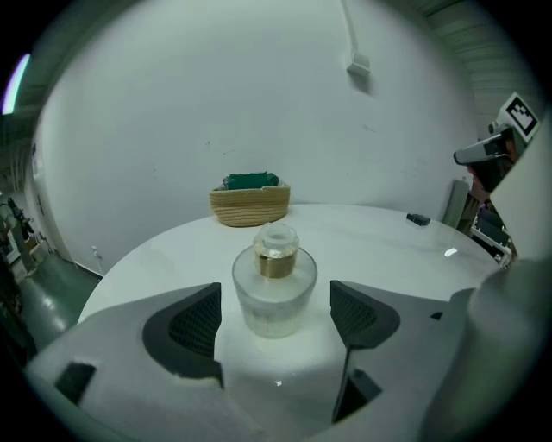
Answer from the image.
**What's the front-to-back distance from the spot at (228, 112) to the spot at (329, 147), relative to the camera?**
7.4 cm

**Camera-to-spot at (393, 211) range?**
44.5 cm

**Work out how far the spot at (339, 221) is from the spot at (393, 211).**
34.9 cm

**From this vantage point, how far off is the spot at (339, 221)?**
33.4 cm

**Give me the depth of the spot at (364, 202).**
50.9 cm

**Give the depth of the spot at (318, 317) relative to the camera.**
11.2 cm

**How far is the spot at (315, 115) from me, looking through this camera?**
36.0 cm

